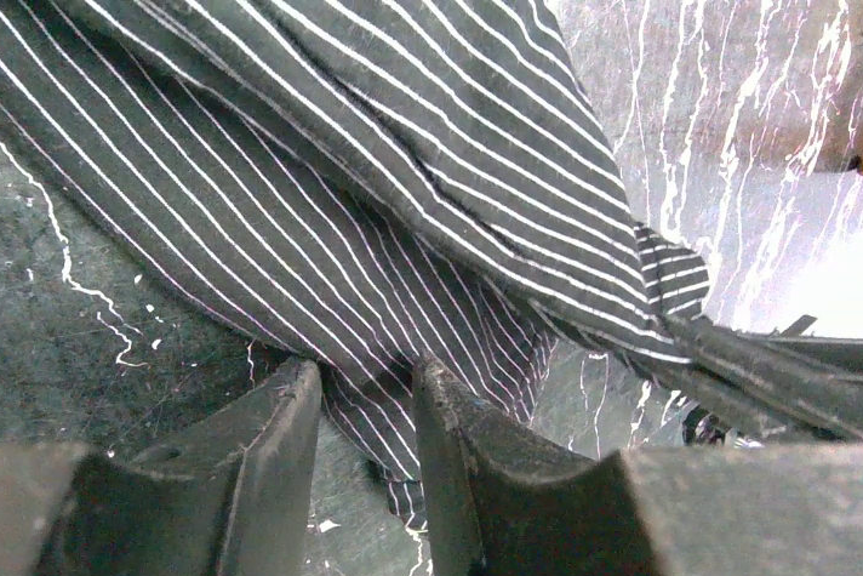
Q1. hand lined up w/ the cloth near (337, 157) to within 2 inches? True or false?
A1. false

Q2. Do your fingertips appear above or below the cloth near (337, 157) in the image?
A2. below

